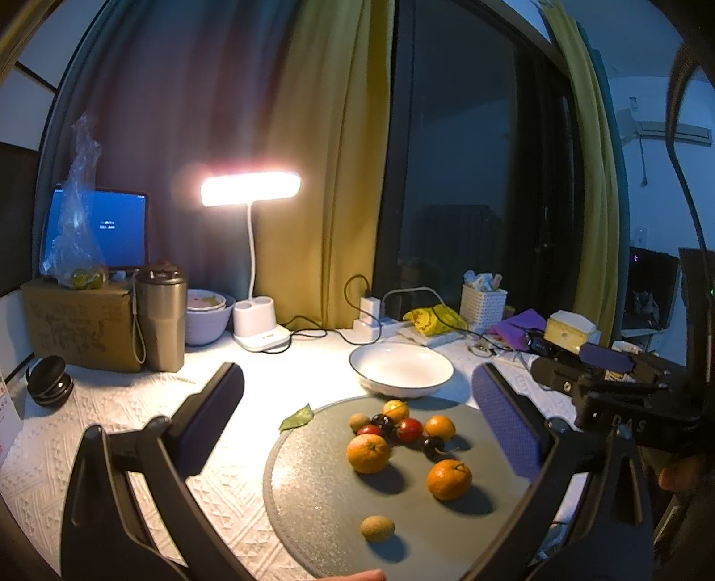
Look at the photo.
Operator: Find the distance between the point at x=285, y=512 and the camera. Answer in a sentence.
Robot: The distance from the camera to the point at x=285, y=512 is 175 millimeters.
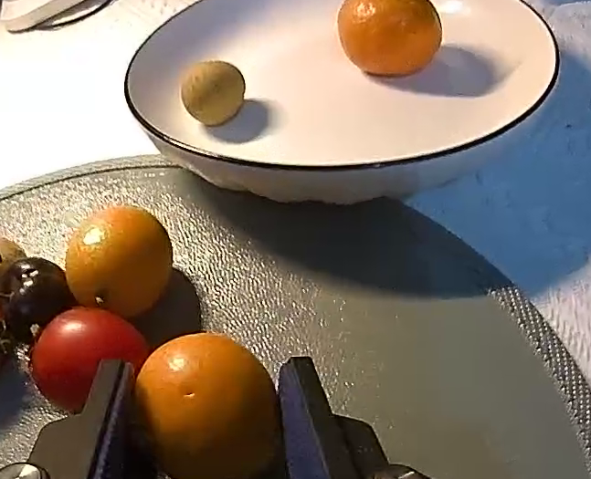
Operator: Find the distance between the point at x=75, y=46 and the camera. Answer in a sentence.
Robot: The distance from the camera to the point at x=75, y=46 is 321 millimeters.
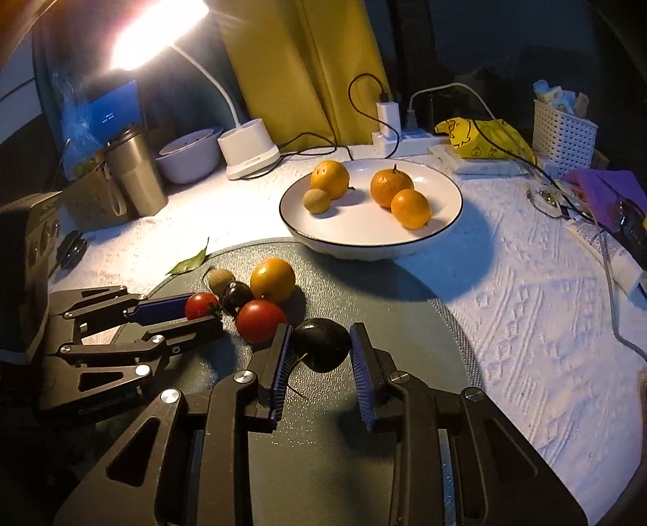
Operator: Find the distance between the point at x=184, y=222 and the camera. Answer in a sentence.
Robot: The distance from the camera to the point at x=184, y=222 is 321 millimeters.
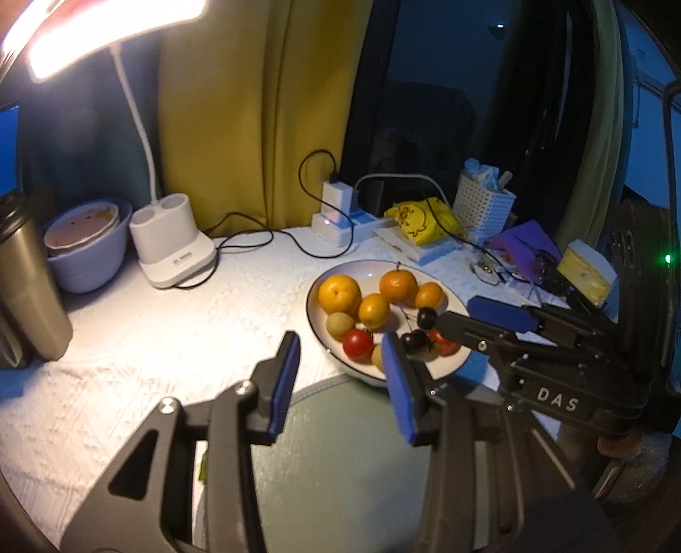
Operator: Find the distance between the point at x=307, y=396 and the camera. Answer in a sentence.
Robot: The distance from the camera to the point at x=307, y=396 is 199 millimeters.
